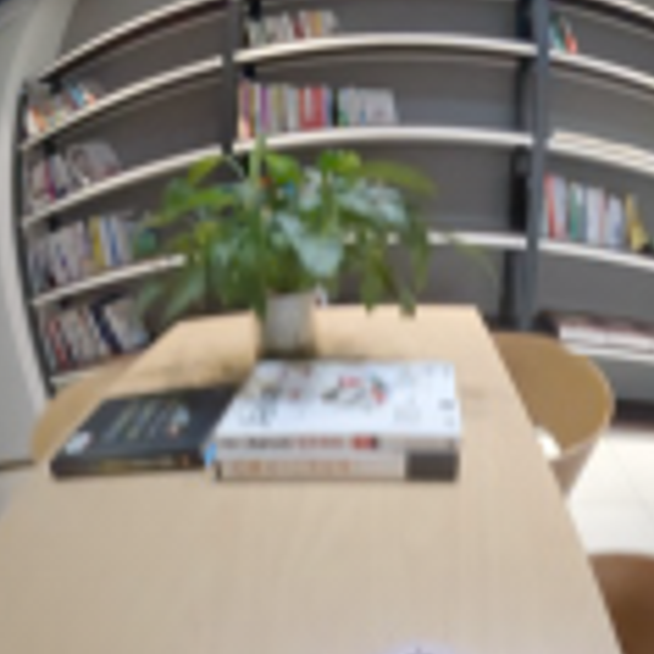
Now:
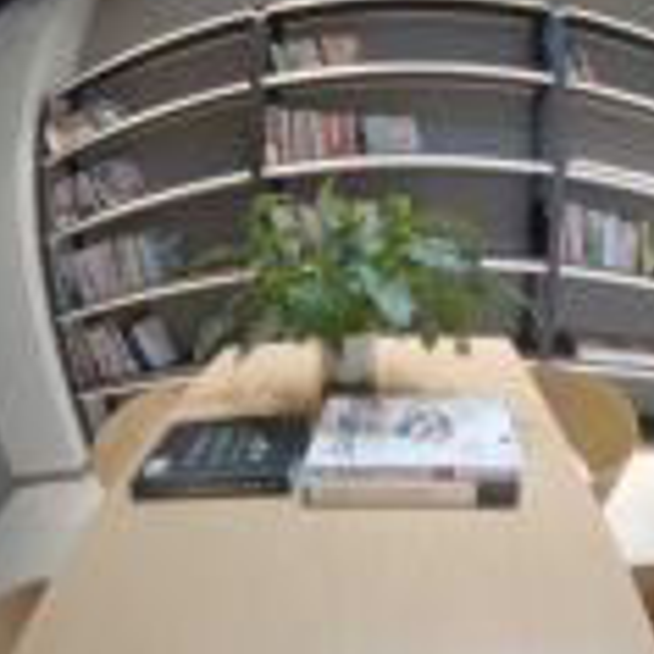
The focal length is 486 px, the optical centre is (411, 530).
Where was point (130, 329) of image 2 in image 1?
[102, 311]
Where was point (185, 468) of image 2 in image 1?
[104, 443]
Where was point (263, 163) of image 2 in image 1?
[235, 138]
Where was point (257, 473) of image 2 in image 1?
[171, 447]
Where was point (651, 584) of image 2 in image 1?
[616, 573]
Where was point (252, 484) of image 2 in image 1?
[165, 459]
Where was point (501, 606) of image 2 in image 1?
[421, 600]
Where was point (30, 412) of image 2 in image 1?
[3, 397]
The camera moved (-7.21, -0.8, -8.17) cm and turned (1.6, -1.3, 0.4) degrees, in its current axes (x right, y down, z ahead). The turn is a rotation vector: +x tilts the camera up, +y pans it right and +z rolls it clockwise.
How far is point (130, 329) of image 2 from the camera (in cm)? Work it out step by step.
Same point in image 1: (102, 311)
Lens distortion: too large to triangulate
Estimated depth ≈ 184.0 cm
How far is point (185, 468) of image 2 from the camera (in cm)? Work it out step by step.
Same point in image 1: (104, 443)
Lens distortion: too large to triangulate
Estimated depth ≈ 61.9 cm
